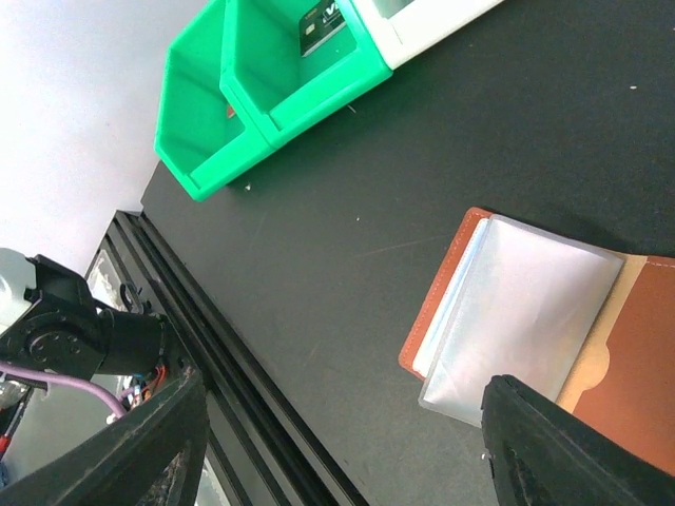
(1) At what distance from the camera does the spot at (195, 399) appear? Measure in m.
Solution: 0.088 metres
(2) In this image, which is closer: the spot at (35, 144) or the spot at (512, 347)?
Solution: The spot at (512, 347)
(3) Tell me if the spot at (448, 337) is beyond 0.08 metres from the camera.
Solution: Yes
(4) Let me know whether the spot at (223, 152) is farther from the camera than 0.9 metres.
Solution: No
